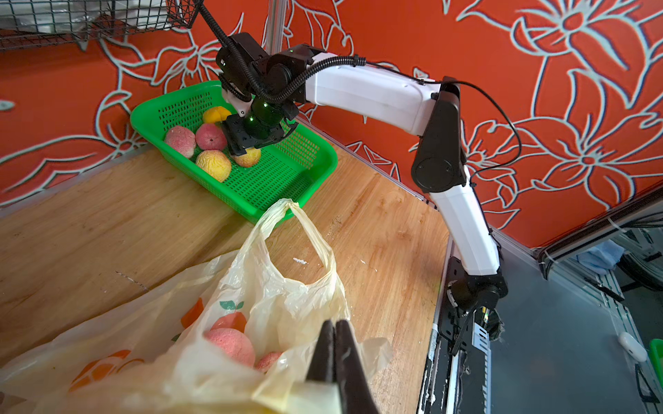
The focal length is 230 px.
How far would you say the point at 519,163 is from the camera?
60.4cm

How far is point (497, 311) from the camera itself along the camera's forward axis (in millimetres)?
545

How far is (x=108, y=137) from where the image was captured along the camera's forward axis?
0.464 m

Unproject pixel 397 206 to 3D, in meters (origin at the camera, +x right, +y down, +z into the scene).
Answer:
(0.173, 0.017, 0.651)

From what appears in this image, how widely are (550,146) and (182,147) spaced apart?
0.840 meters

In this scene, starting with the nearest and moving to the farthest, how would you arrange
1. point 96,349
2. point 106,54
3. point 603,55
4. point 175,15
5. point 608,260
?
point 96,349 < point 175,15 < point 106,54 < point 603,55 < point 608,260

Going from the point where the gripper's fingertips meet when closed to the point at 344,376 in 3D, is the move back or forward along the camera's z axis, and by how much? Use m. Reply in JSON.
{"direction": "back", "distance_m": 0.030}

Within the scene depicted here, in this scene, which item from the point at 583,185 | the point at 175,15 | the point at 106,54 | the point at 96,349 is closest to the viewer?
the point at 96,349

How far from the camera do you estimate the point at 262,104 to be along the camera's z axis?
399mm

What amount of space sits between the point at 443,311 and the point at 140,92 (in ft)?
2.506

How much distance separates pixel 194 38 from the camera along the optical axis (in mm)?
516

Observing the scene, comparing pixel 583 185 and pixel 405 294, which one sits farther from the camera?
pixel 583 185

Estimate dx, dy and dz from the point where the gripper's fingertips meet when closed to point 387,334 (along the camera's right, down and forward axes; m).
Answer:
(0.098, 0.185, 0.340)

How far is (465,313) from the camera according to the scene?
50.3 cm

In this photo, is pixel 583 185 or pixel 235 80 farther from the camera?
pixel 583 185

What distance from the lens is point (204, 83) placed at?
0.553 metres

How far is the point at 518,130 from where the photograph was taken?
56.5 cm

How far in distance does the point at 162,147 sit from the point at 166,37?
223 millimetres

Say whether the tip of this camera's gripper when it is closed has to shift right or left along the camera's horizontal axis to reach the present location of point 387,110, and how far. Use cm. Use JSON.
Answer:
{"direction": "right", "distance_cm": 7.3}

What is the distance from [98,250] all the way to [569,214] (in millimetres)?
1033

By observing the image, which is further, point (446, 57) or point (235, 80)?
point (446, 57)

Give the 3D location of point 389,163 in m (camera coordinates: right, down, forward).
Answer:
(0.181, -0.116, 0.776)

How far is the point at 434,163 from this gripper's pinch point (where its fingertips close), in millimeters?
282

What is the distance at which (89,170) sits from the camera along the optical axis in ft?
1.510

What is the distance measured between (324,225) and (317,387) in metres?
0.475

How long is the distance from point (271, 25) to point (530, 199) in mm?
876

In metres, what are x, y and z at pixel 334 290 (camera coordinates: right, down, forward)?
(-0.001, 0.110, 0.300)
